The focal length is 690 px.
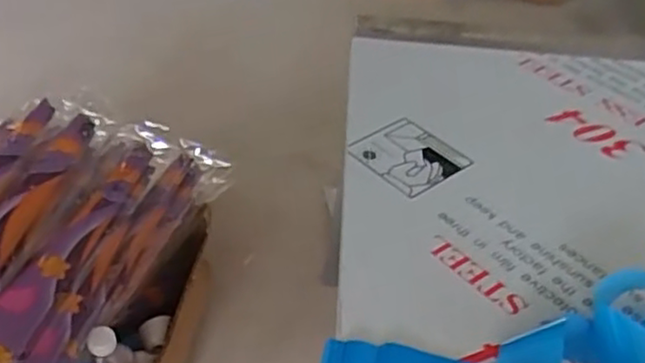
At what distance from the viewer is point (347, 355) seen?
0.51 metres

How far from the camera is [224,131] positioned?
1409 millimetres

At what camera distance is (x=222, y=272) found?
1132 millimetres

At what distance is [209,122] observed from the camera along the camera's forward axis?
1.41 meters

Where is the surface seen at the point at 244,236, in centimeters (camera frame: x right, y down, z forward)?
(-14.0, 9.8, 120.6)

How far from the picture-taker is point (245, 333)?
1.04 metres

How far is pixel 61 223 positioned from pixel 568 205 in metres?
0.56

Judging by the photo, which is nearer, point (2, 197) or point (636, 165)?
point (636, 165)

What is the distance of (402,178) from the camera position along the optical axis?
679mm

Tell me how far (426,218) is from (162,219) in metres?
0.43

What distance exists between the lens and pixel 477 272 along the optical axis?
0.59 metres

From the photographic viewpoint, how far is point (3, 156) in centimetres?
86.2

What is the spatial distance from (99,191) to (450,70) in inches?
18.14

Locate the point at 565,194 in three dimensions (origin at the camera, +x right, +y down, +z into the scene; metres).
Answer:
(0.220, 0.015, 0.681)

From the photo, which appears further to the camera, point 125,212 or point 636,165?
point 125,212

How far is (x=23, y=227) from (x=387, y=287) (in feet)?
1.50

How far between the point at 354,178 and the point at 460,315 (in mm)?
188

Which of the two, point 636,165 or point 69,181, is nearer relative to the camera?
point 636,165

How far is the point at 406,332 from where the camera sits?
0.53 m

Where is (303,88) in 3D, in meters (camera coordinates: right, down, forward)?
(-0.047, -0.194, 1.498)

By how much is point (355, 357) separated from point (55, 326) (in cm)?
38.6
